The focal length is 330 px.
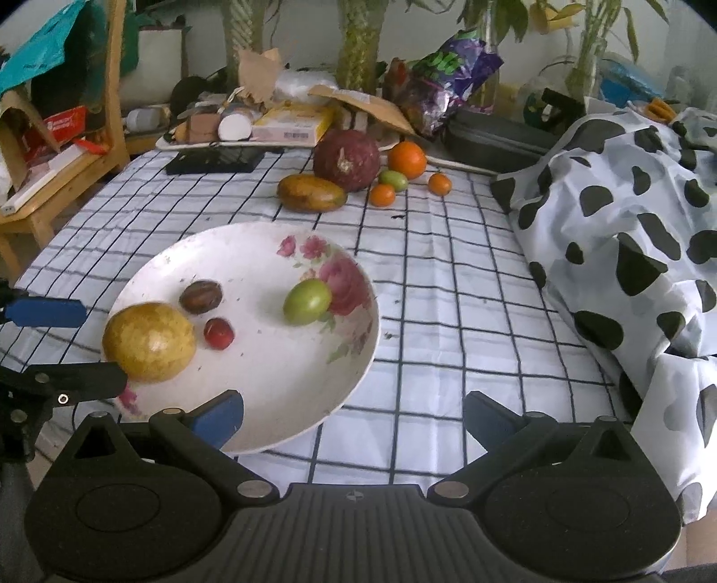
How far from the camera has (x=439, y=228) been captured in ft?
1.13

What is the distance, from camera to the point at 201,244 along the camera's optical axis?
0.27m

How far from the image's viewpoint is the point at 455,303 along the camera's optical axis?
274 millimetres

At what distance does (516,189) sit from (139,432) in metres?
0.47

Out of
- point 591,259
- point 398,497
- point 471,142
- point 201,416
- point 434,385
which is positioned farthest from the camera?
point 471,142

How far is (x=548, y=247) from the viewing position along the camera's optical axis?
30.9cm

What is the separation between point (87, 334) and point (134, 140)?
85.7cm

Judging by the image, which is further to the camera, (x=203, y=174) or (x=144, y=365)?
(x=203, y=174)

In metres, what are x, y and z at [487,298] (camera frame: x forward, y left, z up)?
(0.283, -0.117, 0.012)

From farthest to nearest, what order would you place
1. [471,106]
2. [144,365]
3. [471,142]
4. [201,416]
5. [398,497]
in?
1. [471,106]
2. [471,142]
3. [144,365]
4. [201,416]
5. [398,497]

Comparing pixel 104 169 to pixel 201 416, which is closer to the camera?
pixel 201 416

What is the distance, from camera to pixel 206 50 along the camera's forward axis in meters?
0.80

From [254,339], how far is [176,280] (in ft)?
0.31

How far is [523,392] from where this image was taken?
220mm

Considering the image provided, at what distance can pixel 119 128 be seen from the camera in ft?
2.19

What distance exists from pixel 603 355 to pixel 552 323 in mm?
58

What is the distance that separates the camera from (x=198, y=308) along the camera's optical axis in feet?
0.76

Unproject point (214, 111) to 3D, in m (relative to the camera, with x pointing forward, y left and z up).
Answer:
(0.445, 0.231, 0.330)

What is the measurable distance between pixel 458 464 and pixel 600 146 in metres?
0.42

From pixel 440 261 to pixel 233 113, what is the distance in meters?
0.39

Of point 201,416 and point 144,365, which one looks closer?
point 201,416

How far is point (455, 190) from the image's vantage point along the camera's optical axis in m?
0.41

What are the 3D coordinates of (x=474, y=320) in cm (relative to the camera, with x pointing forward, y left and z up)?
(26.3, -9.8, -0.7)
